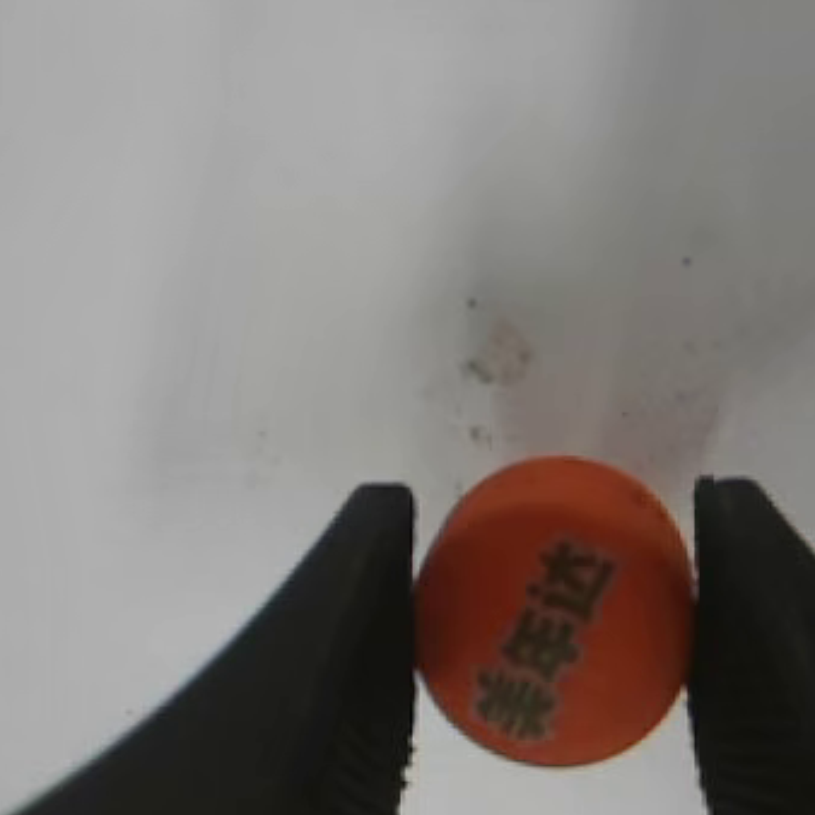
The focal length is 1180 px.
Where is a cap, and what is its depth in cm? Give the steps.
Pixel: (558, 613)
Edges: (554, 456), (554, 767)
Span in the image = 767 - 456 = 311 px
Physical span ~ 2.9 cm
Depth = focal length * physical span / span in the image = 1180 * 2.9 / 311 = 11.0 cm
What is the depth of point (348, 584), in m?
0.095
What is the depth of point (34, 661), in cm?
16.0
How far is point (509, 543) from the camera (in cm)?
11.1
